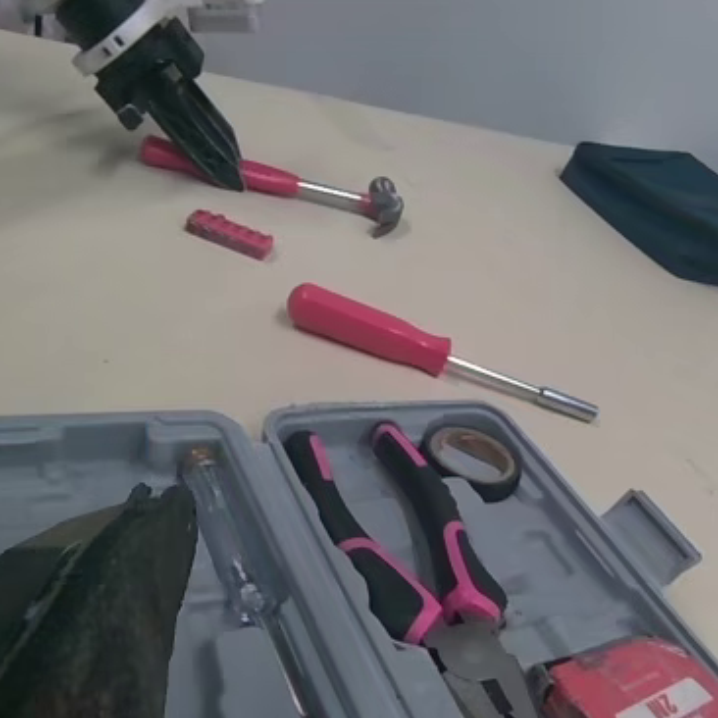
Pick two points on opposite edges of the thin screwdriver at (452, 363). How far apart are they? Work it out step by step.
True size ≈ 17.1 cm
Edges: (290, 299), (593, 419)
Size in the image = √((593 - 290)² + (419 - 299)²) = 326 px
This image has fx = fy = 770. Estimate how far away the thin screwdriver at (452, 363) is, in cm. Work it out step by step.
Distance = focal length × true size / size in the image = 770 × 17.1 / 326 = 40.4 cm
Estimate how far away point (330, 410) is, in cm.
31.3
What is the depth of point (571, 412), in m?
0.413
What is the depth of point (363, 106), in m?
0.775
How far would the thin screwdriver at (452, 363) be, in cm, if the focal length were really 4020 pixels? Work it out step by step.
Distance = focal length × true size / size in the image = 4020 × 17.1 / 326 = 210.9 cm
